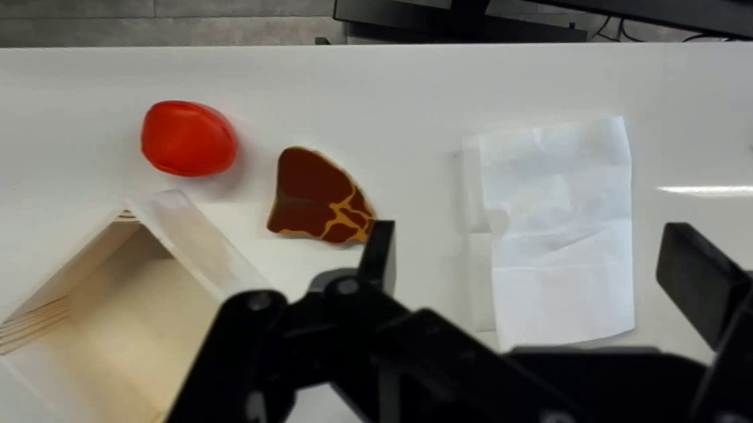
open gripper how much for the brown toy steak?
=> 6.7 centimeters.
